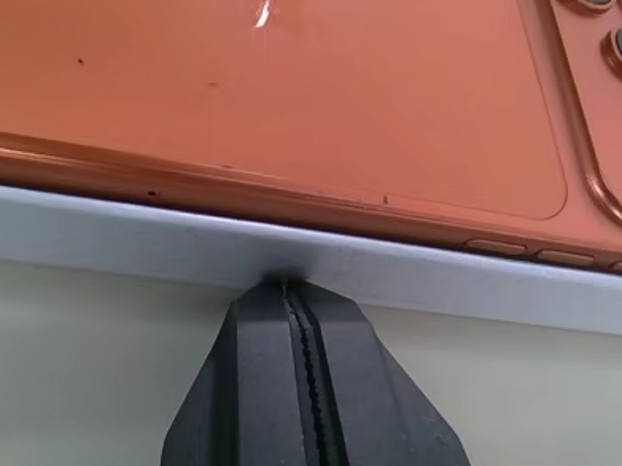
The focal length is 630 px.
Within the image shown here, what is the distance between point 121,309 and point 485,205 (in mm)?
62

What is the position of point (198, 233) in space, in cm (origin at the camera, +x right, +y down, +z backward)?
(-1.6, 0.0, -8.7)

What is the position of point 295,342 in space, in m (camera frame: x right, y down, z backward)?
(-0.002, 0.013, -0.074)

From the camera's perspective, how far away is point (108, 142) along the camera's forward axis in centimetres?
8.3

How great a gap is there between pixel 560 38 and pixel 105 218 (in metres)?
0.107

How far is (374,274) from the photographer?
0.330 feet

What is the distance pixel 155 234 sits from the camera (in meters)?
0.087

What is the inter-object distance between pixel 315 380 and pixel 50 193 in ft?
0.139

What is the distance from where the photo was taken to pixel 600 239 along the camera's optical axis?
0.118 m

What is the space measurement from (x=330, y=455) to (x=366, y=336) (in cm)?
1.8

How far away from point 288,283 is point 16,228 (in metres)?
0.039

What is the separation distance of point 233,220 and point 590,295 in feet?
0.229

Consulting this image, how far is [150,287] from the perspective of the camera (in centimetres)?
9.5

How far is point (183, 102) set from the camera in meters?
0.091

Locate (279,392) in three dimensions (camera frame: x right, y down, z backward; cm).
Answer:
(-0.3, 1.7, -6.6)

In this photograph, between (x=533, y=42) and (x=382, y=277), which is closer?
(x=382, y=277)

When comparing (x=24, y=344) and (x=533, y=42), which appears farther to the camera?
(x=533, y=42)

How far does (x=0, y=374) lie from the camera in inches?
3.31

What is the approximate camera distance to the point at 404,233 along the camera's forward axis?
10.8 cm

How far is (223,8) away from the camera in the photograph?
105mm
